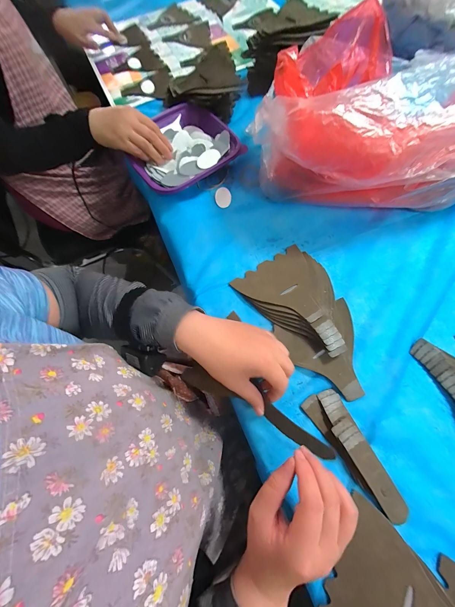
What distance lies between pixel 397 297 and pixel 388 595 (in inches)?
13.07

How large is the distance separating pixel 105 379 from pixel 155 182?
34.9 centimetres

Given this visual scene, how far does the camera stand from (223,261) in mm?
413

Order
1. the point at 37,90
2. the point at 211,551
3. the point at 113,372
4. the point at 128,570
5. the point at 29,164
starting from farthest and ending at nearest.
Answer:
the point at 37,90 → the point at 29,164 → the point at 211,551 → the point at 113,372 → the point at 128,570

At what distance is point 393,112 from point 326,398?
0.362 meters

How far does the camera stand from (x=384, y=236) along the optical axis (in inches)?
16.33

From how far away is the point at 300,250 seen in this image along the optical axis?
41.4cm

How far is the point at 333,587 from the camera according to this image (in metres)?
0.262

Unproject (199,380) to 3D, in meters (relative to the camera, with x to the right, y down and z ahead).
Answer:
(-0.040, 0.110, 0.361)

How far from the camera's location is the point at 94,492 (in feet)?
0.605

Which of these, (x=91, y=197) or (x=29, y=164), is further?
(x=91, y=197)

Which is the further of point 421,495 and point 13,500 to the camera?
point 421,495

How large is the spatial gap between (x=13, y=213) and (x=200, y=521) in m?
1.154

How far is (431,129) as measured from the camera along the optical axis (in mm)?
303

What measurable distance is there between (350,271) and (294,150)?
195mm

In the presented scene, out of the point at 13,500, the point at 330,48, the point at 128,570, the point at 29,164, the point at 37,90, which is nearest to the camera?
the point at 13,500

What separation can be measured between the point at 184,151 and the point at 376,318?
17.28 inches

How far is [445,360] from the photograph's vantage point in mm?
326

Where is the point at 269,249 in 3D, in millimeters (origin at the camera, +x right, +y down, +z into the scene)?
(70, -90, 421)

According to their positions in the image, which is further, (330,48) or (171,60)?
(171,60)

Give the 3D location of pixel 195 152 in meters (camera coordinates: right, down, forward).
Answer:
(-0.057, -0.272, 0.458)

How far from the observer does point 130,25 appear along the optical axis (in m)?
0.729

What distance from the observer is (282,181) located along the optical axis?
0.419 meters
